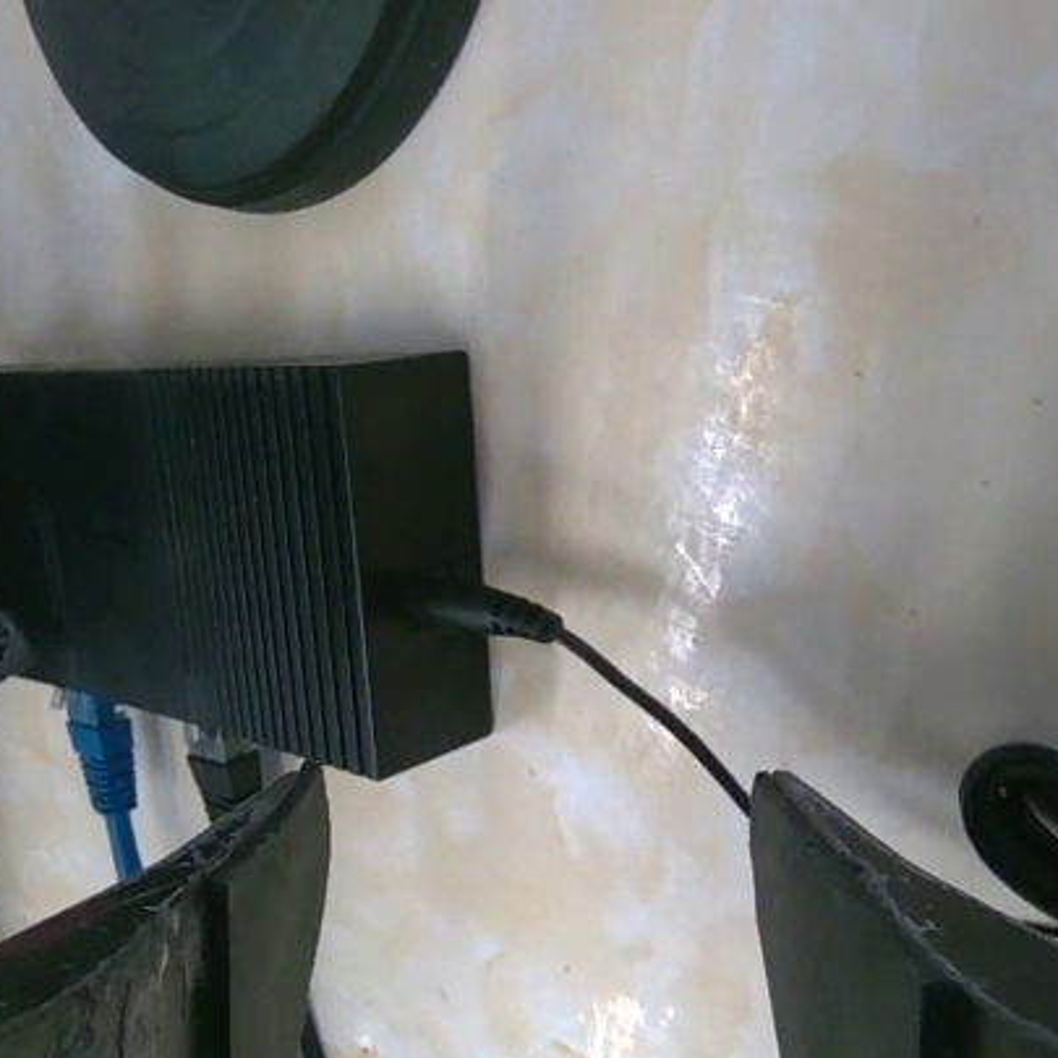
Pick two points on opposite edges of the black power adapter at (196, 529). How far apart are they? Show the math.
Actual size ≈ 6.3 cm
Opposite edges: (191, 367), (203, 725)
Size in the image = √((203 - 191)² + (725 - 367)²) = 358 px
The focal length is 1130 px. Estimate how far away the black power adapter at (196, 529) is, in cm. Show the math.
Depth = focal length · actual size / size in the image = 1130 · 6.3 / 358 = 19.9 cm
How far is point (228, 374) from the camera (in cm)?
17.9
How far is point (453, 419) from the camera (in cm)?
18.0
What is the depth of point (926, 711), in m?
0.152
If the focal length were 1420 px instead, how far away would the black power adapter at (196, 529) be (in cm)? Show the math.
Depth = focal length · actual size / size in the image = 1420 · 6.3 / 358 = 25.0 cm
